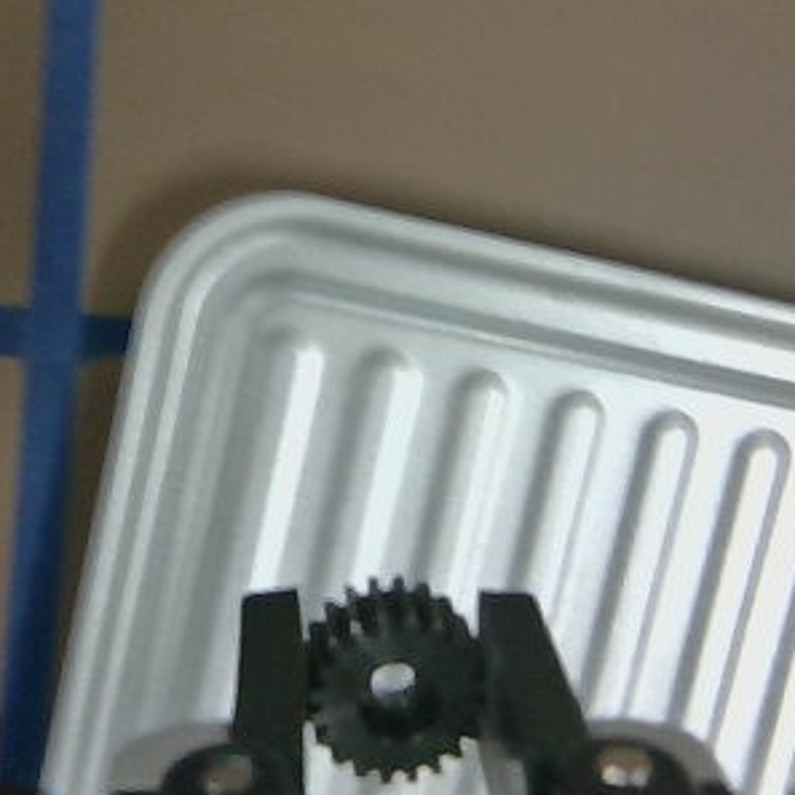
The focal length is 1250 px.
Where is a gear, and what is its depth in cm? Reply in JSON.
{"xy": [394, 662], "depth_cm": 14.1}
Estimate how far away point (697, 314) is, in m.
0.249
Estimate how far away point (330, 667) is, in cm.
13.8
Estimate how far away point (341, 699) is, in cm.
13.4
